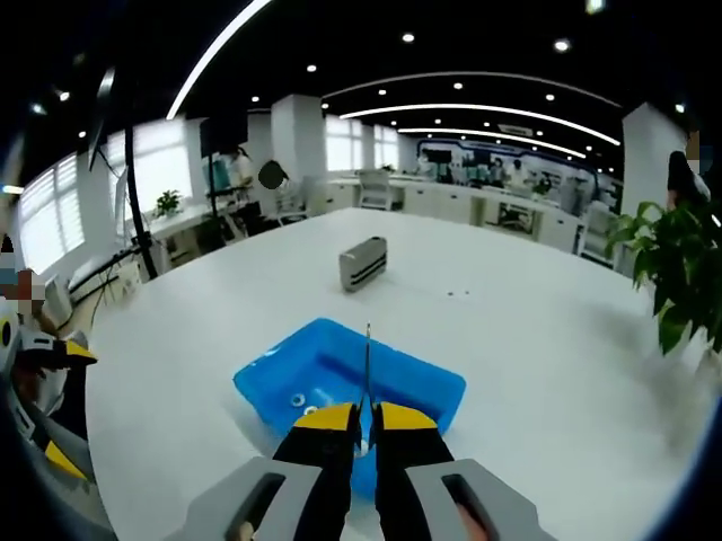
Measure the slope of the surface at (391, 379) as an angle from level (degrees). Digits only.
80
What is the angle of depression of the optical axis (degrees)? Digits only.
25
